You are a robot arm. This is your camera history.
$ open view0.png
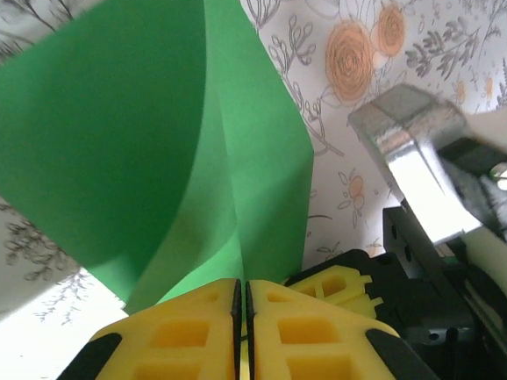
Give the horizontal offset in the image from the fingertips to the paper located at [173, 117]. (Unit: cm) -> 2.3 left
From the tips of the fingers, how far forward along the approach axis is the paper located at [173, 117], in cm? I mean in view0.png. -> 3.7
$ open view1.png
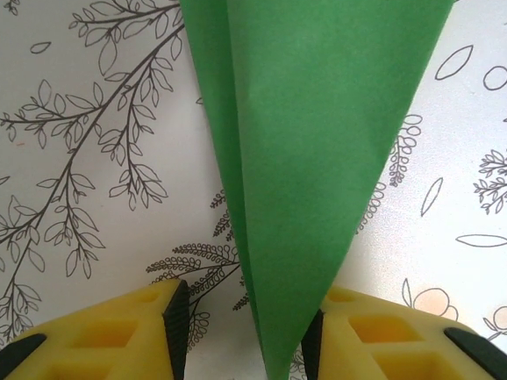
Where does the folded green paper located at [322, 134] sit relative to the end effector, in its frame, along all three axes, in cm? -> 1.8 right, 4.5 up, 0.5 forward
